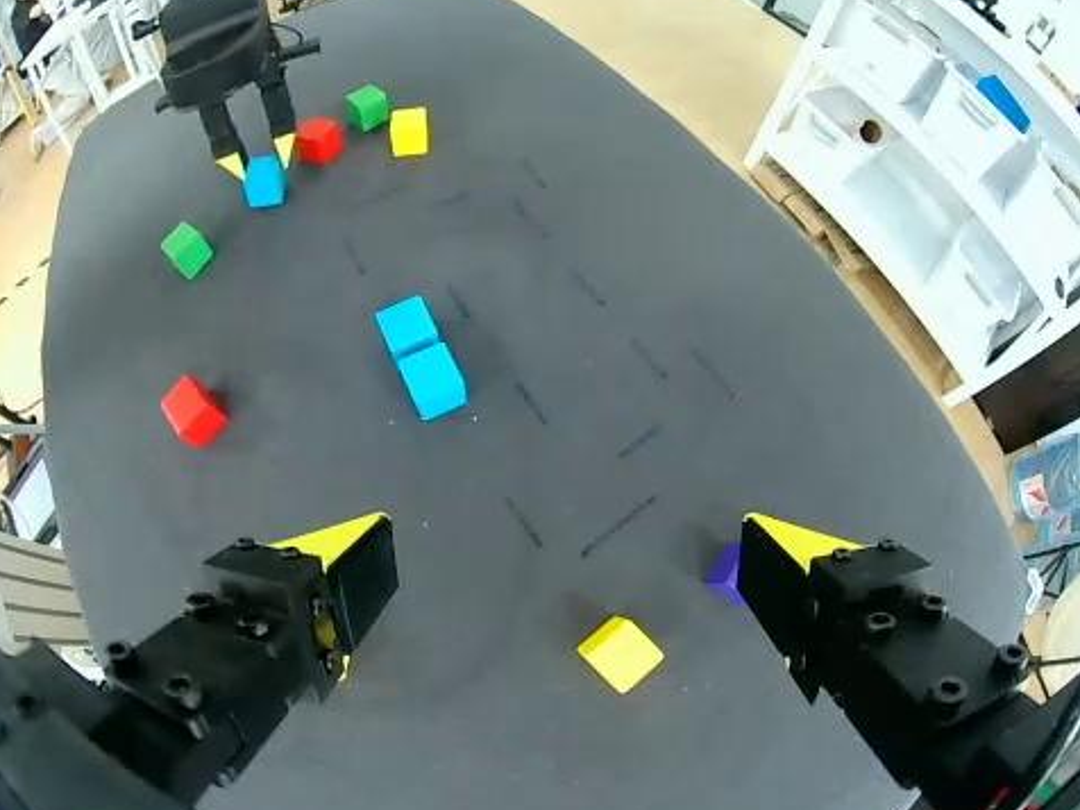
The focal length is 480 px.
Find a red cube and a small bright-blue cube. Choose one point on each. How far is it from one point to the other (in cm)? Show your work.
Red cube: at (193, 414), depth ≈ 21.7 cm
Small bright-blue cube: at (429, 370), depth ≈ 25.9 cm
Offset across the image ≈ 15.1 cm
Depth offset = 25.9 - 21.7 = 4.2 cm
Total distance = √(offset across the image² + depth offset²) = √(15.1² + 4.2²) = 15.7 cm
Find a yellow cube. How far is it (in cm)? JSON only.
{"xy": [618, 652], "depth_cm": 20.5}
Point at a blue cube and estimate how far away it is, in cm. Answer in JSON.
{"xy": [405, 325], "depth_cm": 27.1}
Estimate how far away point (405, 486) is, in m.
0.26
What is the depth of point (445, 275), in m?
0.32
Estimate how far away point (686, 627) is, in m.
0.24
